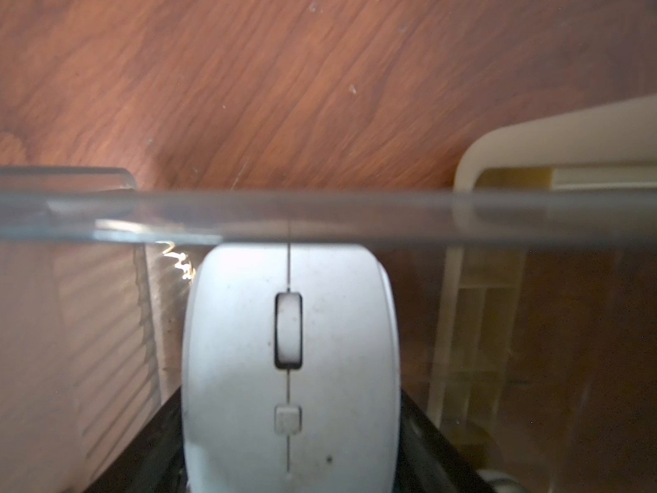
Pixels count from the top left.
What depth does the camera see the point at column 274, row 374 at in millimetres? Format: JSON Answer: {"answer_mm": 64}
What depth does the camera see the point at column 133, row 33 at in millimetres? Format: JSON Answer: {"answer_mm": 75}
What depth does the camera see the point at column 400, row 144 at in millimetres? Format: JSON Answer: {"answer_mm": 97}
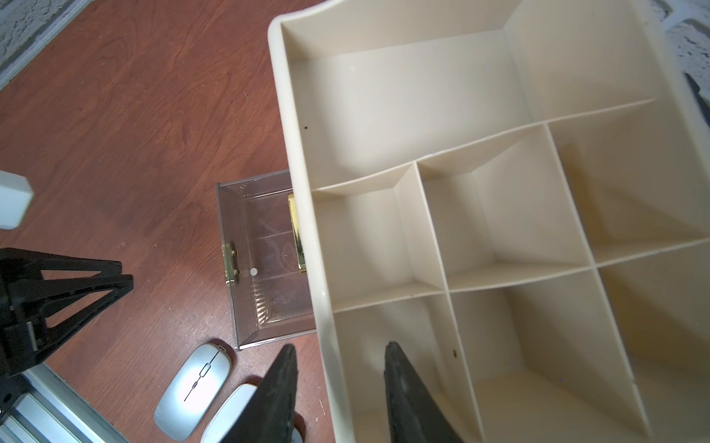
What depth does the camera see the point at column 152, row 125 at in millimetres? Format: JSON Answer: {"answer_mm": 378}
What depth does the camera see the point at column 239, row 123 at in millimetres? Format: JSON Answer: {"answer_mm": 385}
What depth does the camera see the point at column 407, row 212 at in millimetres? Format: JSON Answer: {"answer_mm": 138}
